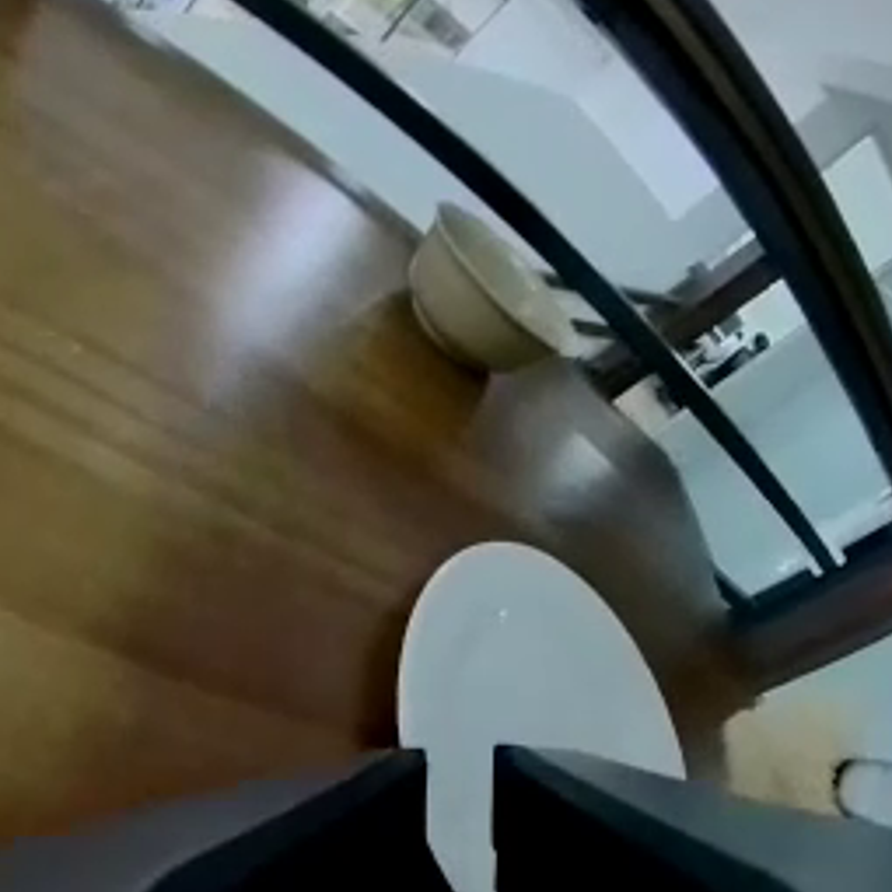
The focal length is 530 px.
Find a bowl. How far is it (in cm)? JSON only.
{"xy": [487, 309], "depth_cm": 25.5}
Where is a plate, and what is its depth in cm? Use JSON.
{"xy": [512, 652], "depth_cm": 20.0}
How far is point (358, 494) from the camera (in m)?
0.180
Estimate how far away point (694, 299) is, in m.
2.054
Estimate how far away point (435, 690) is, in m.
0.159
